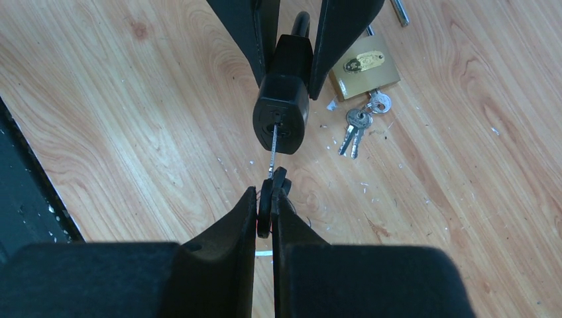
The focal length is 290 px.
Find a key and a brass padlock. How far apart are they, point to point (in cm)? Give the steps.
Key: pixel (360, 119), depth ≈ 24.7 cm
Brass padlock: pixel (364, 72), depth ≈ 23.9 cm
Difference in the image plane ≈ 3.9 cm
Depth difference = 24.7 - 23.9 = 0.8 cm
Total distance = √(difference in the image plane² + depth difference²) = √(3.9² + 0.8²) = 4.0 cm
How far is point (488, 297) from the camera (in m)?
0.250
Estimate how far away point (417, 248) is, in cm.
3.4
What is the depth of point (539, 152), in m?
0.271
